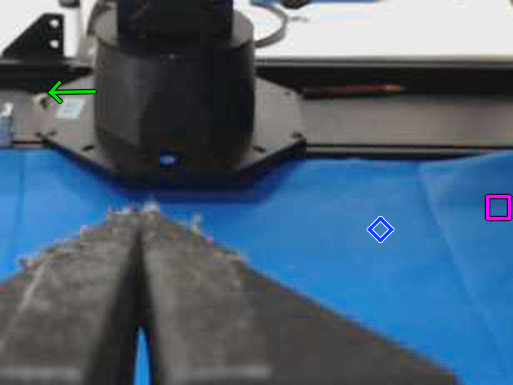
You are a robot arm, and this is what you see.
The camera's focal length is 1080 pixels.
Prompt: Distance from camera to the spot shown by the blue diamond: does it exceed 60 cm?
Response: Yes.

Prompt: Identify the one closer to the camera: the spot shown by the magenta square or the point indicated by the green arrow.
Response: The spot shown by the magenta square.

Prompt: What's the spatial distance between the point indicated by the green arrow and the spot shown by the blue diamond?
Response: 35.0 cm.

